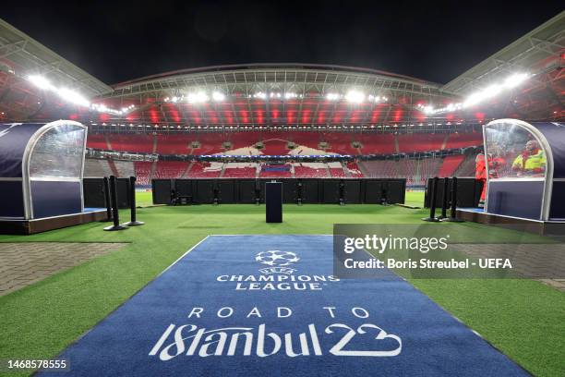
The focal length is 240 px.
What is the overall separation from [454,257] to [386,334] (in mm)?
3221

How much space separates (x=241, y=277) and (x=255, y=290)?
472 mm

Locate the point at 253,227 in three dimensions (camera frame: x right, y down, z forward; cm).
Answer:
(-88, 119, 725)

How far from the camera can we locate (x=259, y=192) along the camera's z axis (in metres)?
14.1

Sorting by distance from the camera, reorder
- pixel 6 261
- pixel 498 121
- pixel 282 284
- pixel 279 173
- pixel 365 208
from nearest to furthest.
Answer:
pixel 282 284
pixel 6 261
pixel 498 121
pixel 365 208
pixel 279 173

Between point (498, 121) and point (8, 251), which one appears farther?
point (498, 121)

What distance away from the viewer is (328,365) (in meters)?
1.73

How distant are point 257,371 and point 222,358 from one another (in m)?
0.32

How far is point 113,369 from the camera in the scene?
5.58 ft

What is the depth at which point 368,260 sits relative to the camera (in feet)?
13.7

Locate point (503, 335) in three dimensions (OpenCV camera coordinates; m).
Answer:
(1.94, 1.29, 2.09)

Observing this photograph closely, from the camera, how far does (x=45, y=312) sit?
248cm

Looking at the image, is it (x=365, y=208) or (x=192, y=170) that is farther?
(x=192, y=170)

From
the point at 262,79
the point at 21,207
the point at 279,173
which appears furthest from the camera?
the point at 279,173

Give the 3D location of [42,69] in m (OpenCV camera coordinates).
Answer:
(-21.63, -10.71, 21.55)

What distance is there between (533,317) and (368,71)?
32.1 meters

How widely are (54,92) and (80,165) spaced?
29262 millimetres

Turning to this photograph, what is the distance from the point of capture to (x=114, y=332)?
2.14m

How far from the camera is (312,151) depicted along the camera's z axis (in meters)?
40.0

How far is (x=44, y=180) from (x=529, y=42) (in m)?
30.4

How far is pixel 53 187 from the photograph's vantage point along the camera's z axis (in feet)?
22.9

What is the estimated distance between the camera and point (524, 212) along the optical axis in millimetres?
6668

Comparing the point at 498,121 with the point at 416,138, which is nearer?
the point at 498,121
